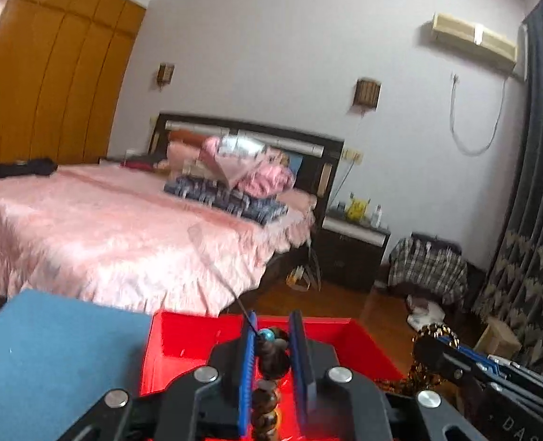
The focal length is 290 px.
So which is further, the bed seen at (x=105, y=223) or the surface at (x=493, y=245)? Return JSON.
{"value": "surface at (x=493, y=245)"}
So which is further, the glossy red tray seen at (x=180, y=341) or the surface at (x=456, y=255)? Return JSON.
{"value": "surface at (x=456, y=255)"}
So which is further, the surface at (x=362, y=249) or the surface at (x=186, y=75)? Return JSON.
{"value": "surface at (x=186, y=75)"}
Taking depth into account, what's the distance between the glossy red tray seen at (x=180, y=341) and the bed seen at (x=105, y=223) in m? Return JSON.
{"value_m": 0.66}
